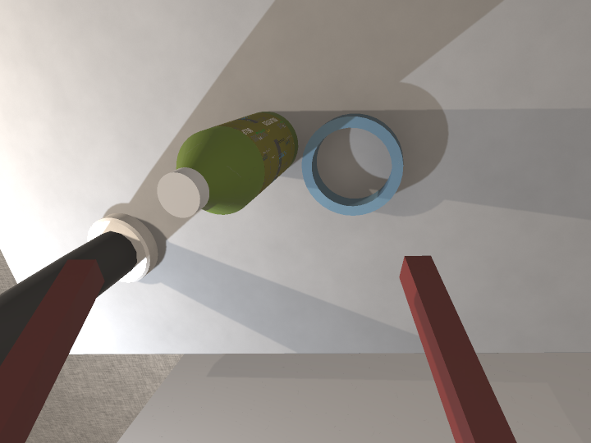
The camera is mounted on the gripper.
### If I'm looking through this camera, how far away is point (127, 283) (centimetres)? No need to be exact.
Its depth is about 53 cm.

### Depth estimate for point (422, 415), please. Measure in centimetres. No need to be exact.
Looks like 66 cm.

### Give me the difference in range between point (540, 299) and the bottle seen at (228, 165), the first being farther. Measure in centimetres. No need to be exact.
12 cm.

### Depth estimate for point (533, 432), please. Measure in centimetres. No need to be exact.
Depth: 59 cm.

### Could you estimate how far point (303, 106) is from the camera (centimetres)? No need to be exact.
38 cm from the camera.

